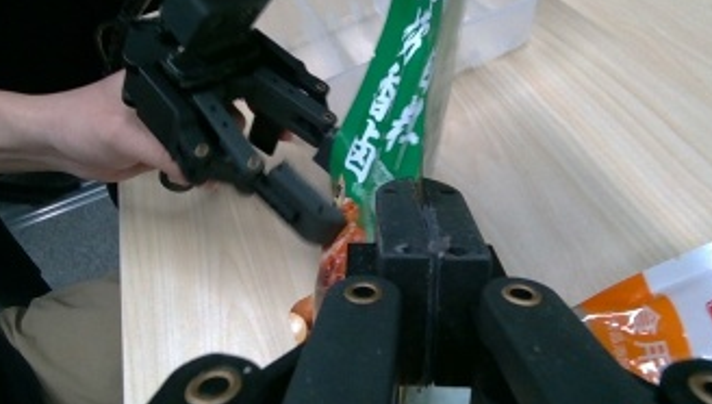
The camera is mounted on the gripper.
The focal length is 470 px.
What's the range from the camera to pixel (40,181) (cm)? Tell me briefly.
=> The distance from the camera to pixel (40,181) is 128.9cm.
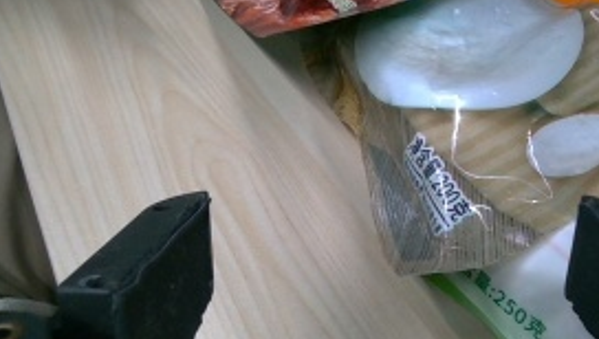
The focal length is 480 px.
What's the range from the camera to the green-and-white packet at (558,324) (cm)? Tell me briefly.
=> The distance from the camera to the green-and-white packet at (558,324) is 11.5cm.
